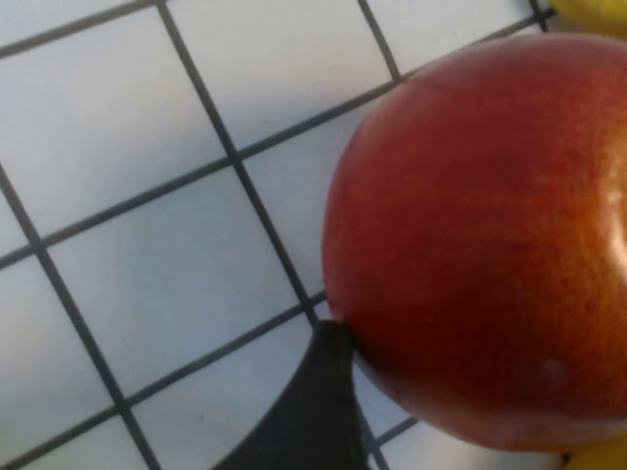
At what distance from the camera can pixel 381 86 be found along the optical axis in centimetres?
15.6

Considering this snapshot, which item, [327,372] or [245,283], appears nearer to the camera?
[327,372]

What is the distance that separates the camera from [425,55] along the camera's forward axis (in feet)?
0.52

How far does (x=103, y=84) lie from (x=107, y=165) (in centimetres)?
1.9

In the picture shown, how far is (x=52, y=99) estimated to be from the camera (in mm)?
138

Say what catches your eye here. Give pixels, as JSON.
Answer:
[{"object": "apple", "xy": [480, 246]}]

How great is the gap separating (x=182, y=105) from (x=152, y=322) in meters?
0.05

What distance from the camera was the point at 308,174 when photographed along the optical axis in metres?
0.15

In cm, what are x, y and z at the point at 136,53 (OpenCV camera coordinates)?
(-4.1, -4.5, 14.2)

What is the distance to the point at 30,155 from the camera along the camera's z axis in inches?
5.36

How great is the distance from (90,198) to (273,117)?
4.8cm

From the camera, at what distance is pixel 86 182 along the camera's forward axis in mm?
138

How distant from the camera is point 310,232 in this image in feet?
0.49

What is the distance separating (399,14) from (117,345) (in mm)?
111

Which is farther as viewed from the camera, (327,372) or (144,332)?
(144,332)

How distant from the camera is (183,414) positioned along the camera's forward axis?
0.461 feet

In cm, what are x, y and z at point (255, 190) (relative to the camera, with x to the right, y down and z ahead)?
(-1.4, -1.3, 14.7)
